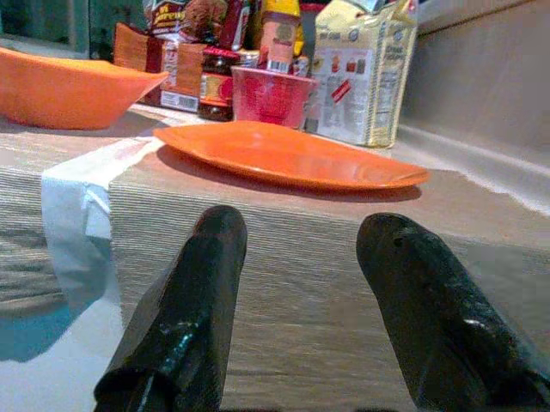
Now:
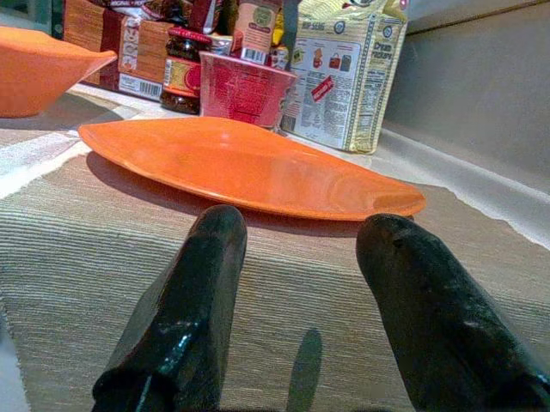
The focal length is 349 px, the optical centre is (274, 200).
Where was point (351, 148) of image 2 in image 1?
[371, 142]
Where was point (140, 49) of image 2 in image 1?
[178, 68]
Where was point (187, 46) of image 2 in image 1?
[219, 63]
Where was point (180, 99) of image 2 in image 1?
[215, 109]
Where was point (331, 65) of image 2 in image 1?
[348, 69]
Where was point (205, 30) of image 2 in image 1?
[234, 47]
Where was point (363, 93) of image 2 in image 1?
[378, 92]
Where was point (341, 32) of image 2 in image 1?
[355, 39]
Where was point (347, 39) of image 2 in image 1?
[361, 45]
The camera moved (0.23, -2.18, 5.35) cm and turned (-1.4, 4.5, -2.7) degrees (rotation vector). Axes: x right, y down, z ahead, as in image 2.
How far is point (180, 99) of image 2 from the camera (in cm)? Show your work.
Match in image 1: (215, 109)
Lens distortion: small
With the camera's turn undone = (215, 109) rotated by (1.4, -4.5, 2.7) degrees = (191, 95)
Disparity in x = 191 - 180 = 11 px
Pixels from centre = 191 - 274 = -83 px
Depth = (focal length × move right - pixels from centre × move ahead) / disparity = (349 × 0.23 - (-83) × 5.35) / 11 = (80.27 - (-444.05)) / 11 = 524.32 / 11 = 47.7 cm
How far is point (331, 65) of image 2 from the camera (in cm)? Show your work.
Match in image 1: (348, 69)
Lens distortion: small
With the camera's turn undone = (348, 69) rotated by (1.4, -4.5, 2.7) degrees = (327, 64)
Disparity in x = 327 - 331 = -4 px, too small to triangulate
Depth ≈ 46.7 cm
